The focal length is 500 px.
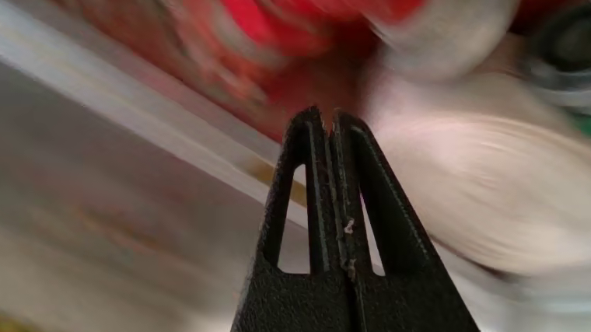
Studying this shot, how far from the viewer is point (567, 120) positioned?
1.253 feet

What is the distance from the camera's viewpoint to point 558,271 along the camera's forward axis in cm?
52.8

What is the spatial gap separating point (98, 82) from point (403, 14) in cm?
20.9

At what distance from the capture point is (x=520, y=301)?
55.1 cm

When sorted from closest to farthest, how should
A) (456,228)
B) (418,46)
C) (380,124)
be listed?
1. (418,46)
2. (380,124)
3. (456,228)

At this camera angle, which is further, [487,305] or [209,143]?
[487,305]

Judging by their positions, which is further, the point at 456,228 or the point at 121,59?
the point at 456,228

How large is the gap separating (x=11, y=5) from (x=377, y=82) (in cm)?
28.3

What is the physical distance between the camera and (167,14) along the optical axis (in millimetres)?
361

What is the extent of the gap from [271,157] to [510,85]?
19.3cm

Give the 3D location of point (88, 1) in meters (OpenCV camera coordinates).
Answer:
(-0.150, -0.118, 0.352)

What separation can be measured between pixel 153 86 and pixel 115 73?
0.028 metres

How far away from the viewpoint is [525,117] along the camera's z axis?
1.228 ft

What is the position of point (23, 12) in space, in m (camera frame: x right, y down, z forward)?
(-0.182, -0.103, 0.326)

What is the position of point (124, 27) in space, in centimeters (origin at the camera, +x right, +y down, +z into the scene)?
(-12.7, -10.3, 36.5)

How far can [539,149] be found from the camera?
0.388m

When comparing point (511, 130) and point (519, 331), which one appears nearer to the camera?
point (511, 130)

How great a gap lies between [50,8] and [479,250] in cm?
45.7

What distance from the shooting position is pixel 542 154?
390 millimetres

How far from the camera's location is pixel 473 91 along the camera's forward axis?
1.271ft

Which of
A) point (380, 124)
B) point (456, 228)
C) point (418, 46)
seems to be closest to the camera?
point (418, 46)

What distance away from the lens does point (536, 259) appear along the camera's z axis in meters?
0.524

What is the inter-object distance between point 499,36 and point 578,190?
18.4 centimetres
